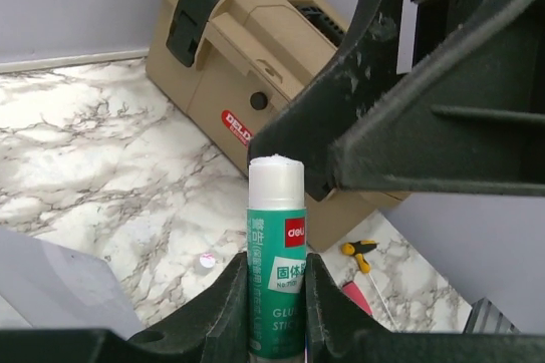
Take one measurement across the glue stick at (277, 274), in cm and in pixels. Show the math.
True size ≈ 1.7 cm
Edge pixels: (248, 275), (302, 274)
Size in the image = √((302 - 248)² + (275 - 274)²) = 54 px
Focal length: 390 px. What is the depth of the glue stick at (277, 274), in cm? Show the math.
Distance = focal length · true size / size in the image = 390 · 1.7 / 54 = 12.3 cm
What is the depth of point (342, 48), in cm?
17.8
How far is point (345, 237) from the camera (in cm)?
65.4
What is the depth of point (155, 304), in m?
0.428
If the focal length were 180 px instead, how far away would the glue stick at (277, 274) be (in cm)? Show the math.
Distance = focal length · true size / size in the image = 180 · 1.7 / 54 = 5.7 cm
